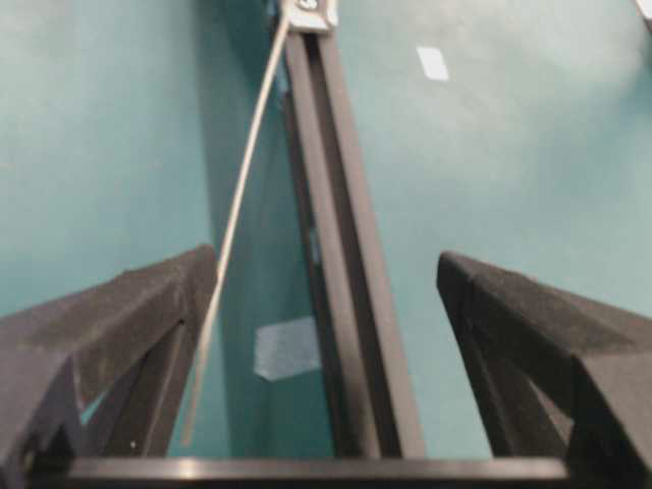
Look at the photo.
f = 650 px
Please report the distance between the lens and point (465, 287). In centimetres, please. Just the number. 13.6
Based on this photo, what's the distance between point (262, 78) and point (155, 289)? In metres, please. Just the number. 0.172
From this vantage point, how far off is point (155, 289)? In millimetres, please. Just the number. 113
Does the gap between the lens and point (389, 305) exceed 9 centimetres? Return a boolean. true
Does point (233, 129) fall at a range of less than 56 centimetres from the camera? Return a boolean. true
